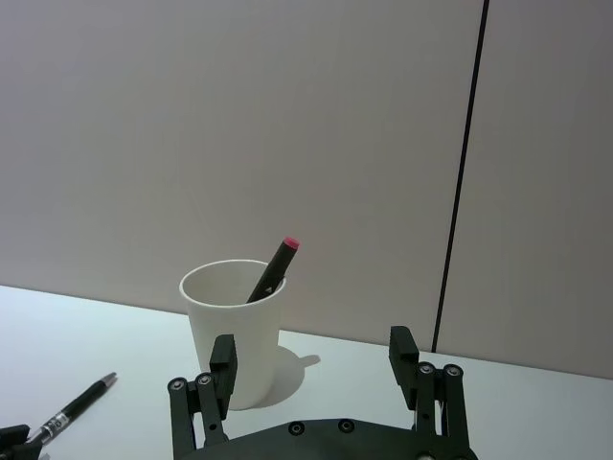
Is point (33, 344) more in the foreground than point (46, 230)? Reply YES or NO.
YES.
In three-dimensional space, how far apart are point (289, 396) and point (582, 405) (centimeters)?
26.7
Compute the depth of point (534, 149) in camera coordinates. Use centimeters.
32.3
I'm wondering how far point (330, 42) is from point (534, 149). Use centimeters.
20.1
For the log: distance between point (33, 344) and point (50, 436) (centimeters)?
14.6
